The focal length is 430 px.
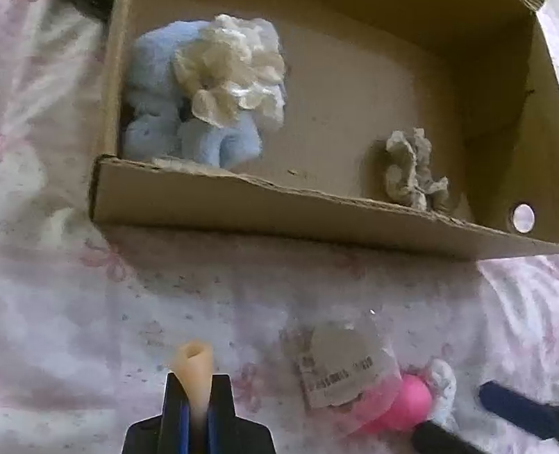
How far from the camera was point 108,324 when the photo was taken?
0.17m

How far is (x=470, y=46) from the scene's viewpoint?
1.031 ft

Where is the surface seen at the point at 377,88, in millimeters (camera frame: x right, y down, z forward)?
(73, -100, 293)

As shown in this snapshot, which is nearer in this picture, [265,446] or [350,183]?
[265,446]

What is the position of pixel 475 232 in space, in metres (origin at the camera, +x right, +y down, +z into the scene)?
(0.087, 0.000, 0.176)

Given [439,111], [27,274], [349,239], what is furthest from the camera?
[439,111]

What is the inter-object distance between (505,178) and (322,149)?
0.492 ft

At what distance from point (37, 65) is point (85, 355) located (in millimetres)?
169

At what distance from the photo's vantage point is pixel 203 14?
0.797ft

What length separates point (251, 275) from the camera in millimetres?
208

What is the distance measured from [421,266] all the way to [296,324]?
9.6 cm

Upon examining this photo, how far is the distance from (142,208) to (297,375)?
11.0 centimetres

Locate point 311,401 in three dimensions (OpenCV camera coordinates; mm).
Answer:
(18, 84, 197)

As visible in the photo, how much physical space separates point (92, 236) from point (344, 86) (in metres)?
0.19

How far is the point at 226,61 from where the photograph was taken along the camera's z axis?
0.545 ft

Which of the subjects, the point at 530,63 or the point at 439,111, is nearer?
the point at 530,63

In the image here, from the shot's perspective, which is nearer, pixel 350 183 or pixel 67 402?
pixel 67 402

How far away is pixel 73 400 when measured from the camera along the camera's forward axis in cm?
15.0

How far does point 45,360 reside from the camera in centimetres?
15.1

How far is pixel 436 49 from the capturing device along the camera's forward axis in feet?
1.08

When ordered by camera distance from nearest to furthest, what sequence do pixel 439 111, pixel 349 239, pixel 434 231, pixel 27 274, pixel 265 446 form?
pixel 265 446
pixel 27 274
pixel 434 231
pixel 349 239
pixel 439 111

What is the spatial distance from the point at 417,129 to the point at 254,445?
9.57 inches

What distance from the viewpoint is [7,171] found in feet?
0.57
